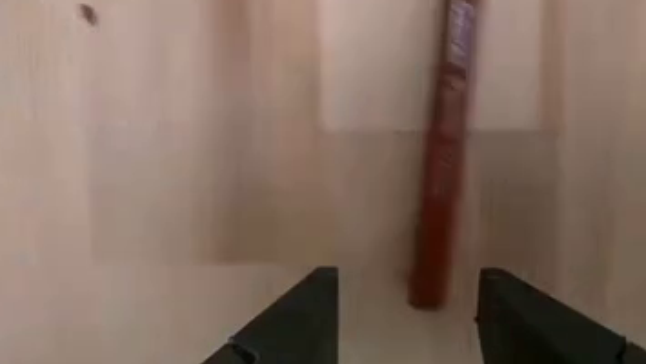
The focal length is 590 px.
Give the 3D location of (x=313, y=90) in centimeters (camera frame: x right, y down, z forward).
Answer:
(-0.2, -1.7, 10.7)

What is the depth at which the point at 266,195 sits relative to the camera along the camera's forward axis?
110 millimetres

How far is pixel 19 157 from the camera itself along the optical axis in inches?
4.47

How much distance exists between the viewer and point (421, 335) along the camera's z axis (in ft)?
0.363

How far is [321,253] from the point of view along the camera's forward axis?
0.111 meters

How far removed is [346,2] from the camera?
105mm

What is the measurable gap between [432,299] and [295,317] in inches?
1.40

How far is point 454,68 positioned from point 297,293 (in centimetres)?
4.8

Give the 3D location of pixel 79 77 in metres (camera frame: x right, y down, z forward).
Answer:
(-0.044, -0.019, 0.111)

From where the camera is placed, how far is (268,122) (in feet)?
0.357

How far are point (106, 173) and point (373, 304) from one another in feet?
0.182

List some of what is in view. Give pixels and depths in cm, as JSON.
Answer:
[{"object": "reddish-brown pencil", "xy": [446, 95], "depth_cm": 10.5}]

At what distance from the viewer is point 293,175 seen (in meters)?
0.109

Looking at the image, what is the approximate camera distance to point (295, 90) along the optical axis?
4.24 inches
